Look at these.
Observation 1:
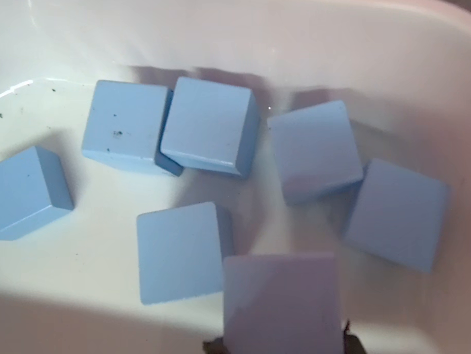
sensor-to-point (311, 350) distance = 8.6 cm
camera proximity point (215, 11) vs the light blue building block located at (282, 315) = The light blue building block located at (282, 315)
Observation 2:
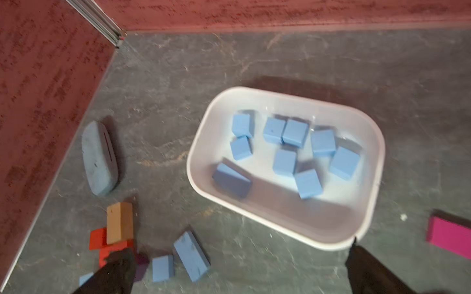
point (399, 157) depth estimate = 29.5 cm
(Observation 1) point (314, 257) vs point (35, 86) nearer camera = Point (314, 257)
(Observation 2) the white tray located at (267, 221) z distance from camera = 26.5 cm
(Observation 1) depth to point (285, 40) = 11.7 cm
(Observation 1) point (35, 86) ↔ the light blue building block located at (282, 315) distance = 16.1 cm
